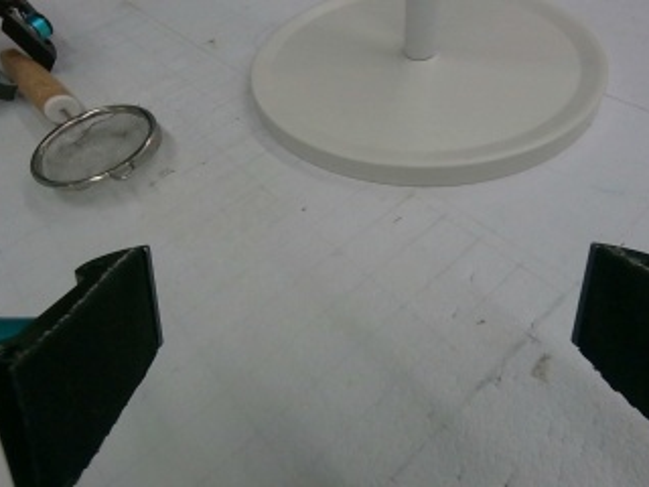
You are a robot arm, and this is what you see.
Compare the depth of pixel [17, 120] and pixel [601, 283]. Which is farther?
pixel [17, 120]

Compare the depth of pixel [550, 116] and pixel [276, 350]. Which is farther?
pixel [550, 116]

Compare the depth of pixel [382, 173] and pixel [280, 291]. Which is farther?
pixel [382, 173]

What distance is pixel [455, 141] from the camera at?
~0.216 m

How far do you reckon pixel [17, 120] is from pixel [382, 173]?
~0.247 m

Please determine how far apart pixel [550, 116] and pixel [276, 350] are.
~0.176 m

